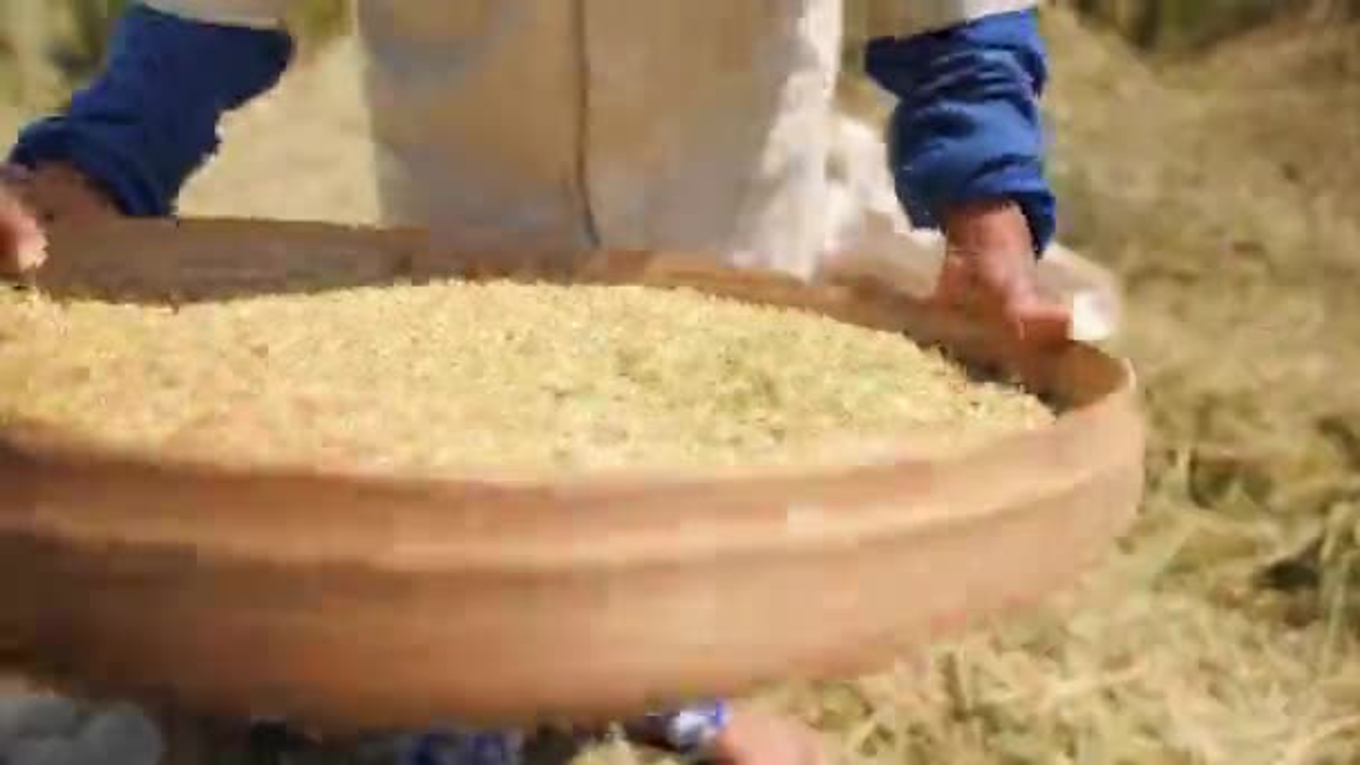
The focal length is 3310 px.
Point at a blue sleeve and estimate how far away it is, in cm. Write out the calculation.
Position in the image: (967, 119)
Edge pixels: (949, 30), (1036, 251)
Apparent span = sqrt((1036 - 949)^2 + (251 - 30)^2) = 238 px
True span: about 19.0 cm
Distance from the camera = focal length * true span / apparent span = 3310 * 19.0 / 238 = 264.2 cm
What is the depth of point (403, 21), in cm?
279.6
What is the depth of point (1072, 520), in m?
1.984
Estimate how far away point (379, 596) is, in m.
1.808
